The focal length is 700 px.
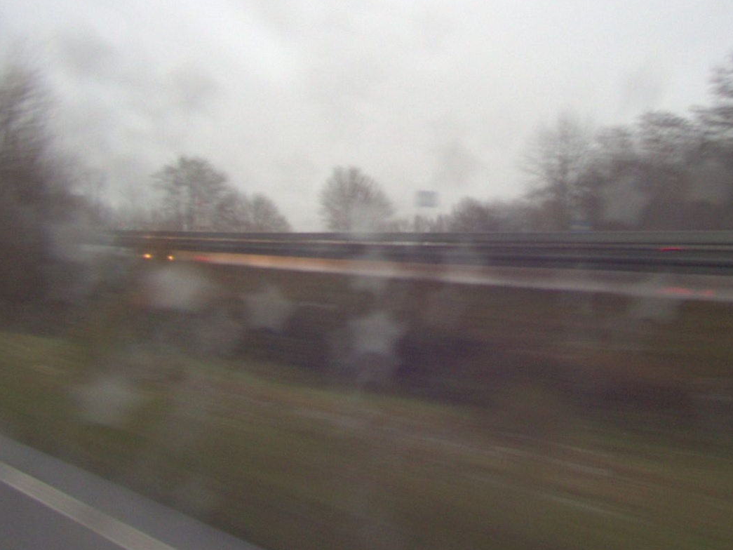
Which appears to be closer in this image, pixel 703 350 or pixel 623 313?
pixel 703 350

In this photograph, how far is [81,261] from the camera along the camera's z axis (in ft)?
60.4

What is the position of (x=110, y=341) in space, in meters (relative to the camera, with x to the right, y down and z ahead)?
(-4.70, 1.20, 13.35)

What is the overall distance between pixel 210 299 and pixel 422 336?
6115mm

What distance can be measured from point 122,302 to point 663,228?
482 inches

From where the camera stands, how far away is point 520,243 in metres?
10.3

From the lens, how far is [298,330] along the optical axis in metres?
11.0

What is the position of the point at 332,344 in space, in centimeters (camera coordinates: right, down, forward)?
(-47, 97, 1017)

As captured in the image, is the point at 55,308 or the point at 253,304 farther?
the point at 55,308

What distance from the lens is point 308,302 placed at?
1198 cm

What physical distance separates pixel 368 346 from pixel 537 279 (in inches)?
100

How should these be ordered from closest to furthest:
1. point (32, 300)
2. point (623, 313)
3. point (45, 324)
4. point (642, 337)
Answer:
point (642, 337), point (623, 313), point (45, 324), point (32, 300)

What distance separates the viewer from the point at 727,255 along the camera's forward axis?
323 inches

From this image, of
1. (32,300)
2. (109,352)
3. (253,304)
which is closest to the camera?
(109,352)

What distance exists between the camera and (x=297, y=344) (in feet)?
35.1

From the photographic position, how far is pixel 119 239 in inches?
890

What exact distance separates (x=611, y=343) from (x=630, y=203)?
6.44 feet

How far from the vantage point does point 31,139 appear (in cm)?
1897

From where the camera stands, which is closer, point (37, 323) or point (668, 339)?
point (668, 339)

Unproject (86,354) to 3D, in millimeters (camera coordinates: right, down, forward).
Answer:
(-4549, 1257, 11861)

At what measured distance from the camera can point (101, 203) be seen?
17.8 m

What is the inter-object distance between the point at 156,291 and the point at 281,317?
17.6ft

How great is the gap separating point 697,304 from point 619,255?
1.47 meters
